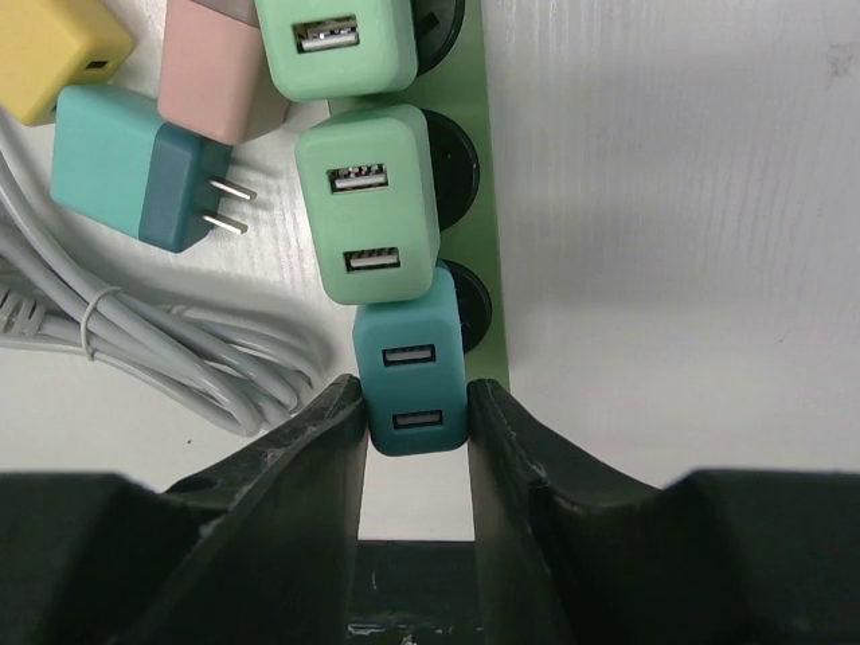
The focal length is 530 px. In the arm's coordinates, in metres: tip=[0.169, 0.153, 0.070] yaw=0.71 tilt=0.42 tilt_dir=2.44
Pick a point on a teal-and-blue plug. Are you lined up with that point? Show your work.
Teal-and-blue plug: pixel (410, 356)
Spot straight below the gripper: (417, 384)
Gap right in the image ~ 0.000 m
Gap up in the image ~ 0.020 m
Image right, in the arm's axes = (cos(yaw), sin(yaw)) = (cos(0.71), sin(0.71)) = (0.758, 0.652)
Image up, in the arm's axes = (-sin(yaw), cos(yaw)) = (-0.652, 0.758)
Move = gap right * image right + gap up * image up = 0.000 * (0.758, 0.652) + 0.020 * (-0.652, 0.758) = (-0.013, 0.015) m
Target = tip + move = (0.169, 0.153) + (-0.013, 0.015) = (0.156, 0.168) m
Length of the move = sqrt((-0.013)**2 + 0.015**2) = 0.01985 m
Lined up (within 0.02 m)? 0.01985 < 0.02, so yes
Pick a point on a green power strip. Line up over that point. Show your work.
Green power strip: pixel (452, 90)
Spot straight below the gripper: (417, 384)
Gap right in the image ~ 0.006 m
Gap up in the image ~ 0.075 m
Image right, in the arm's axes = (cos(yaw), sin(yaw)) = (cos(0.71), sin(0.71)) = (0.758, 0.652)
Image up, in the arm's axes = (-sin(yaw), cos(yaw)) = (-0.652, 0.758)
Move = gap right * image right + gap up * image up = 0.006 * (0.758, 0.652) + 0.075 * (-0.652, 0.758) = (-0.044, 0.061) m
Target = tip + move = (0.169, 0.153) + (-0.044, 0.061) = (0.125, 0.214) m
Length of the move = sqrt((-0.044)**2 + 0.061**2) = 0.075 m
Lined up to begin with (within 0.02 m)? 0.075 >= 0.02, so no
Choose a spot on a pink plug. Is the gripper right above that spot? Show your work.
Pink plug: pixel (219, 93)
Spot straight below the gripper: (417, 384)
Gap right in the image ~ -0.055 m
Gap up in the image ~ 0.075 m
Image right, in the arm's axes = (cos(yaw), sin(yaw)) = (cos(0.71), sin(0.71)) = (0.758, 0.652)
Image up, in the arm's axes = (-sin(yaw), cos(yaw)) = (-0.652, 0.758)
Move = gap right * image right + gap up * image up = -0.055 * (0.758, 0.652) + 0.075 * (-0.652, 0.758) = (-0.091, 0.021) m
Target = tip + move = (0.169, 0.153) + (-0.091, 0.021) = (0.078, 0.174) m
Length of the move = sqrt((-0.091)**2 + 0.021**2) = 0.093 m
Lined up (within 0.02 m)? 0.093 >= 0.02, so no
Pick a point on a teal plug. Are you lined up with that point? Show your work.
Teal plug: pixel (129, 171)
Spot straight below the gripper: (417, 384)
Gap right in the image ~ -0.093 m
Gap up in the image ~ 0.051 m
Image right, in the arm's axes = (cos(yaw), sin(yaw)) = (cos(0.71), sin(0.71)) = (0.758, 0.652)
Image up, in the arm's axes = (-sin(yaw), cos(yaw)) = (-0.652, 0.758)
Move = gap right * image right + gap up * image up = -0.093 * (0.758, 0.652) + 0.051 * (-0.652, 0.758) = (-0.104, -0.022) m
Target = tip + move = (0.169, 0.153) + (-0.104, -0.022) = (0.065, 0.131) m
Length of the move = sqrt((-0.104)**2 + (-0.022)**2) = 0.106 m
Lined up (within 0.02 m)? 0.106 >= 0.02, so no
